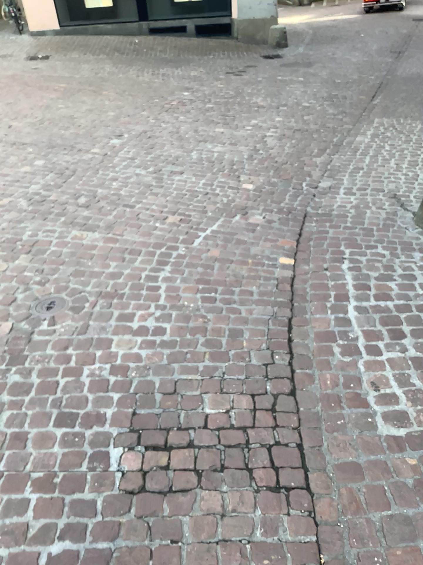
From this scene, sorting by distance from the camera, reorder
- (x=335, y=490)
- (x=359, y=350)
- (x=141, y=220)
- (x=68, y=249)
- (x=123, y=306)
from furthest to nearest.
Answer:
(x=141, y=220), (x=68, y=249), (x=123, y=306), (x=359, y=350), (x=335, y=490)

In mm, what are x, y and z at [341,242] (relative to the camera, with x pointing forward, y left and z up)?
(3230, -892, 229)

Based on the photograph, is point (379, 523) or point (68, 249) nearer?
point (379, 523)

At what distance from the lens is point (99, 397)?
203 centimetres

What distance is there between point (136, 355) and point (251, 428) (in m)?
0.68

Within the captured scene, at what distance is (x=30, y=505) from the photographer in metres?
1.60

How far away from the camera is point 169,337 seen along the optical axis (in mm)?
2379

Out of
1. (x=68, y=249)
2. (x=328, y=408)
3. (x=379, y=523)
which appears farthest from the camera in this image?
(x=68, y=249)

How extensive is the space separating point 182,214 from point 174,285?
1.02 m

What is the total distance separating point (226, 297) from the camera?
2680mm

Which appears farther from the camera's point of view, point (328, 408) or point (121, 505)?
point (328, 408)

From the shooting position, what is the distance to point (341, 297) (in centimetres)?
264

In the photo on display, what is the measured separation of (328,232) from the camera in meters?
3.40

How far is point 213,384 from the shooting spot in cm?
210

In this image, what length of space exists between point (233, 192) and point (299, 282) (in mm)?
1512

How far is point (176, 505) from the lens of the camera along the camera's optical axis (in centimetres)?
159

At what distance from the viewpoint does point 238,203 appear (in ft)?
12.7

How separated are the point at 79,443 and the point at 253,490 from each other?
2.24ft

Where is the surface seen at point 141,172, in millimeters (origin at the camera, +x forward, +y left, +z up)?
(4488, 658, 985)

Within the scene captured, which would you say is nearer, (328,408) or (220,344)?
(328,408)

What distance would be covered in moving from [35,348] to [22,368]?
14cm

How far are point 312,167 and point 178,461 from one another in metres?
3.51

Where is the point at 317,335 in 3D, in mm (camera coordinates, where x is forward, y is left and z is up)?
(2373, -534, -295)
